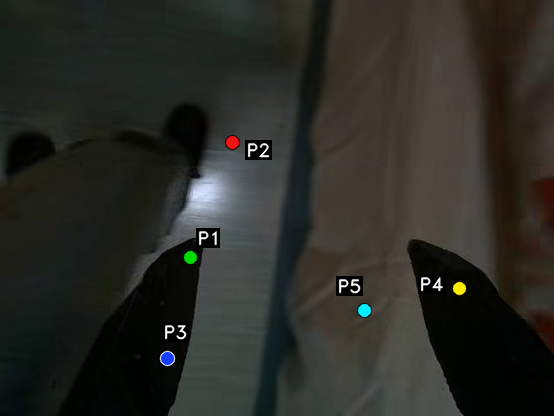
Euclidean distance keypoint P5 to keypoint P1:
20.2 centimetres
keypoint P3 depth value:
7.9 centimetres
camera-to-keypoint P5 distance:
27.0 centimetres
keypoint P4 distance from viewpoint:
8.4 centimetres
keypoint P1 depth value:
10.3 centimetres
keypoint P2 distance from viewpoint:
56.2 centimetres
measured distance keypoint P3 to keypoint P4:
7.0 centimetres
